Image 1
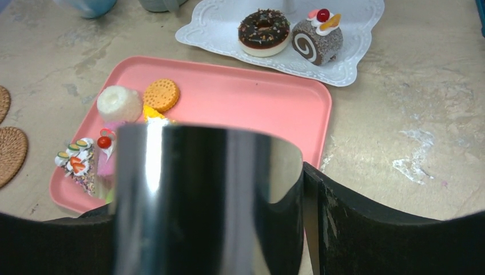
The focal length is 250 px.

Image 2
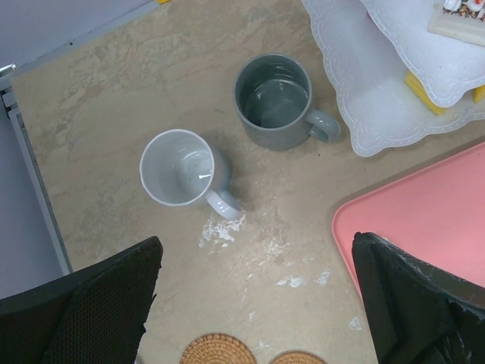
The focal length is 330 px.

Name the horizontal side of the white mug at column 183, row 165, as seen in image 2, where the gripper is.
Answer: right
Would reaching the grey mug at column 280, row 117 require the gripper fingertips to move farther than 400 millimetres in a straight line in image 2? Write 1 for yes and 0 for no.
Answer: 0
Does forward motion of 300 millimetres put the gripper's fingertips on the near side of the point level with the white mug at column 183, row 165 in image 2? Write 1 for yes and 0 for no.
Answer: 0
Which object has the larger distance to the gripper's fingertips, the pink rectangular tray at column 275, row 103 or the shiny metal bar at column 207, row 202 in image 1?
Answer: the pink rectangular tray
